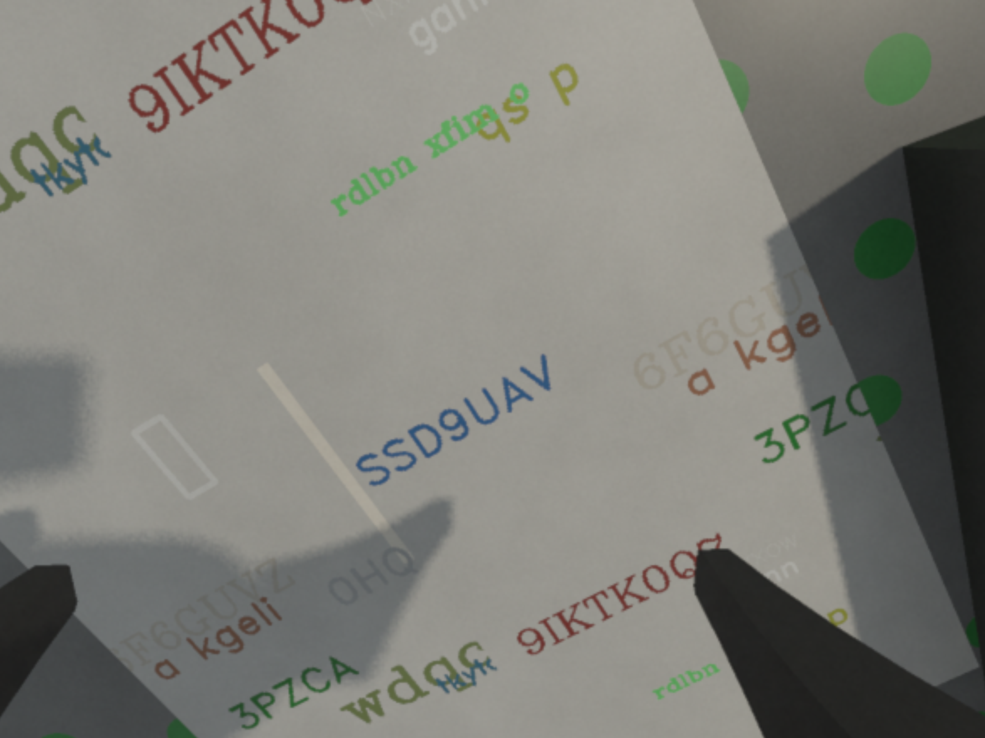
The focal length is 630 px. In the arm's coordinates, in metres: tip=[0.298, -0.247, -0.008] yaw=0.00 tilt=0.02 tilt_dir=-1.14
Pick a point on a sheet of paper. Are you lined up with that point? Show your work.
Sheet of paper: at (366, 319)
Spot straight below the gripper: (407, 405)
Gap right in the picture ≈ -0.009 m
Gap up in the picture ≈ 0.022 m
Picture right, in the arm's axes = (cos(yaw), sin(yaw)) = (cos(0.00), sin(0.00)) = (1.000, 0.000)
Picture up, in the arm's axes = (-sin(yaw), cos(yaw)) = (0.000, 1.000)
Move = gap right × picture right + gap up × picture up = -0.009 × (1.000, 0.000) + 0.022 × (0.000, 1.000) = (-0.009, 0.022) m
Target = tip + move = (0.298, -0.247) + (-0.009, 0.022) = (0.289, -0.225) m
Length of the move = √((-0.009)² + 0.022²) = 0.024 m
Lined up (within 0.02 m)? 0.024 ≥ 0.02, so no
